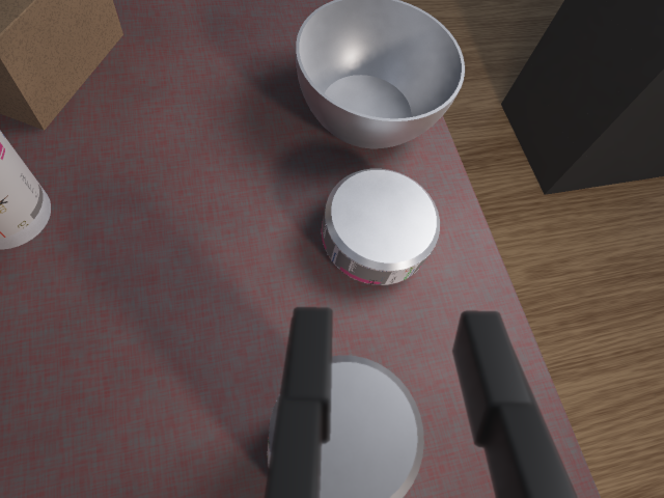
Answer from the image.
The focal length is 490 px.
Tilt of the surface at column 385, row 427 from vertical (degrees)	90
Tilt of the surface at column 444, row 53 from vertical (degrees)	8
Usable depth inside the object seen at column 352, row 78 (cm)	6.2
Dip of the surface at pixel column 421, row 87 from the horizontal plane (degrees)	59
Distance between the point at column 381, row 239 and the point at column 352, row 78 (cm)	18.0
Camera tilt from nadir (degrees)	27
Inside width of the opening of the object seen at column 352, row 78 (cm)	12.7
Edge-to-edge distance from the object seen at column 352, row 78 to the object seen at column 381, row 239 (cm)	2.0
